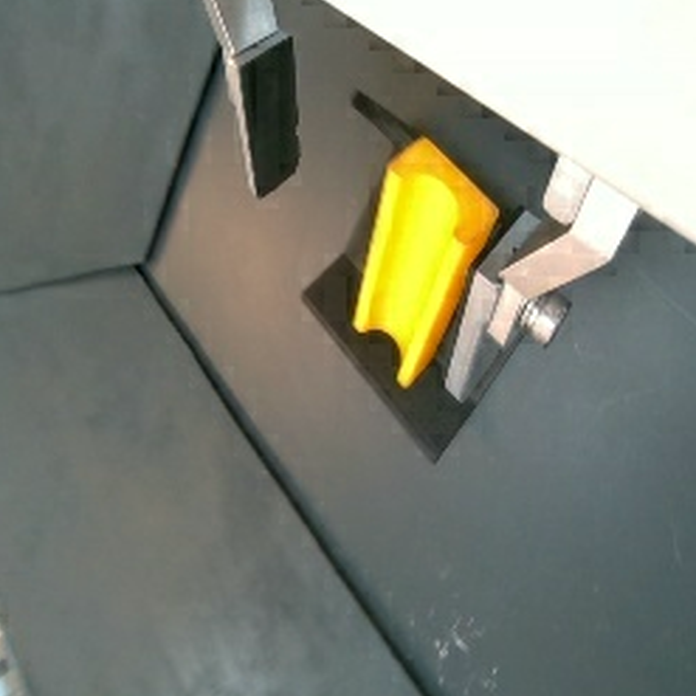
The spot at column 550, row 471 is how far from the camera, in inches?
10.5 inches.

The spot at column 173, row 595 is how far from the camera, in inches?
12.9 inches.

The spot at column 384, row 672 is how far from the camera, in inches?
12.4 inches.

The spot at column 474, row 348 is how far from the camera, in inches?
4.7 inches.

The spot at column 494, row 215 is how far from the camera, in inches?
8.0 inches.

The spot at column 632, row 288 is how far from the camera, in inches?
9.4 inches.

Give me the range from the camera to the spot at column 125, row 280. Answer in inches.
16.5 inches.

